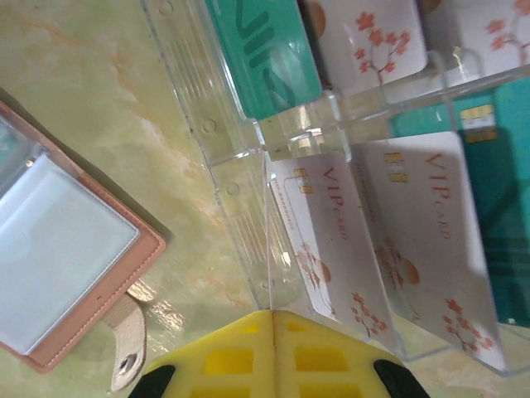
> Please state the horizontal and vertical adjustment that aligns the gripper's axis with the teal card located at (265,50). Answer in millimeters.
3 mm left, then 72 mm up
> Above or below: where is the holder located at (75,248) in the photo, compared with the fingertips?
above
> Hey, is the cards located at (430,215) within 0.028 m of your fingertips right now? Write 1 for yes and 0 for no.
0
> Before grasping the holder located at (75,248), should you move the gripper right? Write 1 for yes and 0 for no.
0
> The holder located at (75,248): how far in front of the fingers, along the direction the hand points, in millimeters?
79 mm
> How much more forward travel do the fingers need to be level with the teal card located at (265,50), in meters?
0.066 m
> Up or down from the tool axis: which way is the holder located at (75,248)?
down
